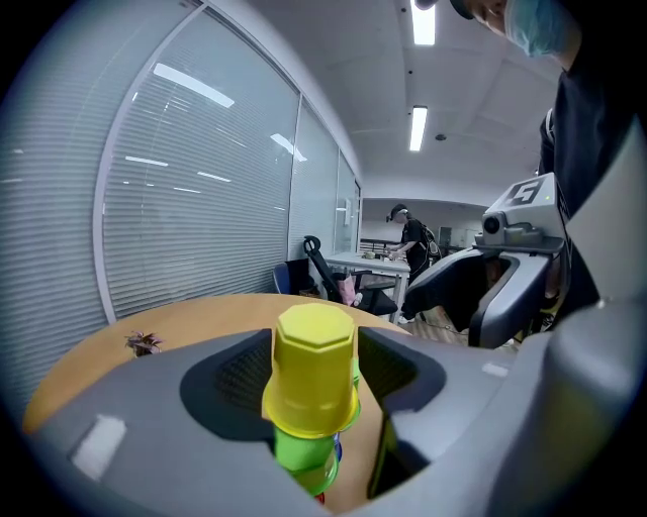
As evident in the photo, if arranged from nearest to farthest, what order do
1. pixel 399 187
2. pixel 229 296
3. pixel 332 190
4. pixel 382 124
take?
1. pixel 229 296
2. pixel 332 190
3. pixel 382 124
4. pixel 399 187

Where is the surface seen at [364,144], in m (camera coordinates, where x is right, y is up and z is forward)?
(1.092, 2.857, 3.292)

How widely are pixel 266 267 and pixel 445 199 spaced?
4724 millimetres

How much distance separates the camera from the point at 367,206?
435.6 centimetres

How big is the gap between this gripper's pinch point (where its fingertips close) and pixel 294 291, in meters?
1.011

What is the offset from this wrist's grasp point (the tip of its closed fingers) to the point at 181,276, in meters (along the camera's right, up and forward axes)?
(-0.609, -0.030, 0.407)

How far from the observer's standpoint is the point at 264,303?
0.597 metres

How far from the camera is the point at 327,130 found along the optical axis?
1.624 m

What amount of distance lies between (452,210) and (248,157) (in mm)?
5613

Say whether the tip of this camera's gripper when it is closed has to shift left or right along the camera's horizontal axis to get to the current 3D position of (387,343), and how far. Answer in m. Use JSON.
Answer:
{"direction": "right", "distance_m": 0.027}

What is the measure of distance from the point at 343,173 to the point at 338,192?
0.458m

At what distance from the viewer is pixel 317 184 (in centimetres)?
156.3

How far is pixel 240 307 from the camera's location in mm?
533

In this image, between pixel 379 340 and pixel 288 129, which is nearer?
pixel 379 340

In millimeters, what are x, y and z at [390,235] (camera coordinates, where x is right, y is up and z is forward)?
(2060, 632, 4286)

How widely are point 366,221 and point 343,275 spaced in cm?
349.0

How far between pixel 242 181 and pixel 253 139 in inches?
11.27

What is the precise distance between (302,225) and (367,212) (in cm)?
355.2

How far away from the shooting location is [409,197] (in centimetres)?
365.7

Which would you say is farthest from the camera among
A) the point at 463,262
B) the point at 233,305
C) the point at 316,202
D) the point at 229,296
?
the point at 316,202

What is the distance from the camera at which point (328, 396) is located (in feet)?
0.256

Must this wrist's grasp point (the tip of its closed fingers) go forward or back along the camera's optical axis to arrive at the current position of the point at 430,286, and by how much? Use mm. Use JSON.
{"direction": "forward", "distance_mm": 21}

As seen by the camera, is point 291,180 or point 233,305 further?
point 291,180

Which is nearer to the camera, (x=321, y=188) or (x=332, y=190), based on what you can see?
(x=321, y=188)

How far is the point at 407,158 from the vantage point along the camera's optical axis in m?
3.478

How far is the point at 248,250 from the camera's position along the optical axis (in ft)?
2.804

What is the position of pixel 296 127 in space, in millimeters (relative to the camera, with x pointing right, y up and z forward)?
(-213, 1119, 1076)
